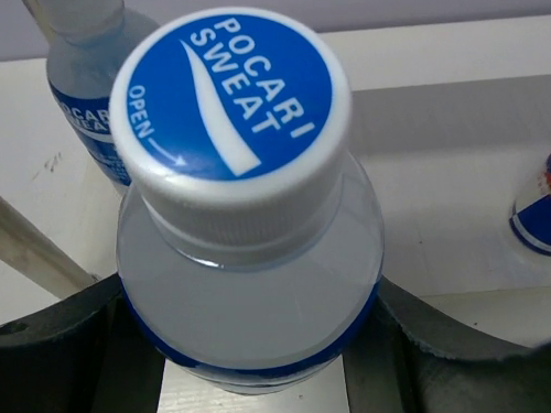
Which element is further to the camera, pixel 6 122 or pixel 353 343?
pixel 6 122

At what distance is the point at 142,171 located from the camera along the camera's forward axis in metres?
0.064

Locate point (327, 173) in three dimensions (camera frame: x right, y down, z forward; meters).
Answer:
(0.008, -0.005, 0.066)

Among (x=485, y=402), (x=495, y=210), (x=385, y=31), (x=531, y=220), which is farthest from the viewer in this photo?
(x=385, y=31)

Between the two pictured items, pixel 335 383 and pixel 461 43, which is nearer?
pixel 335 383

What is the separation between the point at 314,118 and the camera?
65mm

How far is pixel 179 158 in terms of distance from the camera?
6.3cm

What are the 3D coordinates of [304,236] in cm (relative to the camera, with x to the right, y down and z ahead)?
(0.5, 0.5, 7.8)

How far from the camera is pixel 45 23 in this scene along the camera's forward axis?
0.290 m

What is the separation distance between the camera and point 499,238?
311 millimetres

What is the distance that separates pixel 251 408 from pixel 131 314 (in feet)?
0.866

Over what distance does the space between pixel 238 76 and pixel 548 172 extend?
25.9 cm

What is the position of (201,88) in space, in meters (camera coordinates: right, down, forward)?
(-0.012, -0.019, 0.068)

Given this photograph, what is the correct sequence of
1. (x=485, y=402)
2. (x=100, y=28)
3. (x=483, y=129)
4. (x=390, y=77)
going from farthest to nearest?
(x=390, y=77) > (x=483, y=129) > (x=100, y=28) > (x=485, y=402)

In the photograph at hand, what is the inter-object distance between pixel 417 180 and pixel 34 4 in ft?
0.979

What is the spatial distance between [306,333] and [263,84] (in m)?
0.052

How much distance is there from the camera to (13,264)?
240 millimetres

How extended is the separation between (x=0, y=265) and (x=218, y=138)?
1.406ft

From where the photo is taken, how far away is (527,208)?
0.945ft

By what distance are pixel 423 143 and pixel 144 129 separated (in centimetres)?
33.1

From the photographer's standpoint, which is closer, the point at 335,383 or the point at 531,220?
the point at 531,220

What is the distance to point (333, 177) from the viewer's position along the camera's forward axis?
2.73 inches

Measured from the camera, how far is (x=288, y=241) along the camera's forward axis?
7.5 cm
